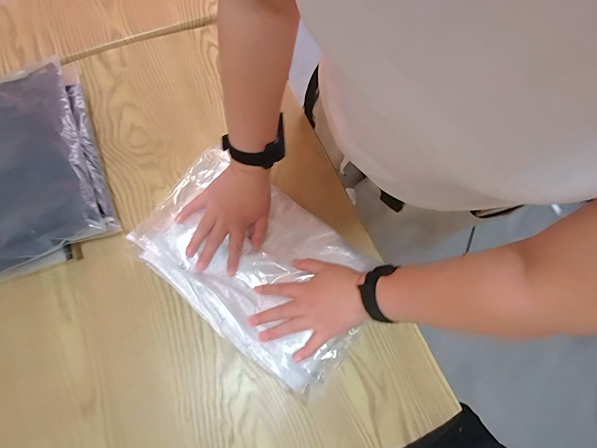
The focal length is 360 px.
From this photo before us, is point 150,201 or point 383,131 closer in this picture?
point 383,131

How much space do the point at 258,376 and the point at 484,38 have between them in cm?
46.7

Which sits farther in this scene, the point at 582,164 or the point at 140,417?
the point at 140,417

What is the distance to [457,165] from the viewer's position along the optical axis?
258 millimetres

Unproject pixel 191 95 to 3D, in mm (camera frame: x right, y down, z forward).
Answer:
(-189, -226, 615)

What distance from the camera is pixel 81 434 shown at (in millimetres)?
448

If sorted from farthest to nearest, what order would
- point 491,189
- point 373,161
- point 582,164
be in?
1. point 373,161
2. point 491,189
3. point 582,164

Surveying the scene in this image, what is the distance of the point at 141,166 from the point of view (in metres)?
0.565

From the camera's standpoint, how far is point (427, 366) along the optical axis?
0.530m

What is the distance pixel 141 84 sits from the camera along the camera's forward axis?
614mm

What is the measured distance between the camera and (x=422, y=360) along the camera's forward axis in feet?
1.739

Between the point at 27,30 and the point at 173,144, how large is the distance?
0.356 metres

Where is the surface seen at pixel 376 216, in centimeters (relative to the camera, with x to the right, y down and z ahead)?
(12.9, -1.3, 61.4)

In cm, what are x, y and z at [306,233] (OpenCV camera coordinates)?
(1.1, 1.5, 52.8)

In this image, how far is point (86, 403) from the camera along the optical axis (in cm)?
46.0

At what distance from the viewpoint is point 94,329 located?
489mm

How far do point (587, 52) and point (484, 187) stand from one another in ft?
0.332

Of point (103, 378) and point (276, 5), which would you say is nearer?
point (276, 5)

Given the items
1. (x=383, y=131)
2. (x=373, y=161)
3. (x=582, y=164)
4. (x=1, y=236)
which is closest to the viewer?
(x=582, y=164)

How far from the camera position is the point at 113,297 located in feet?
1.663

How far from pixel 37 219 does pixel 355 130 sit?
0.436 m

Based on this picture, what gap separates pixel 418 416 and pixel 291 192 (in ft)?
1.224

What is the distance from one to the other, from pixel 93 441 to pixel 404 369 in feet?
1.420
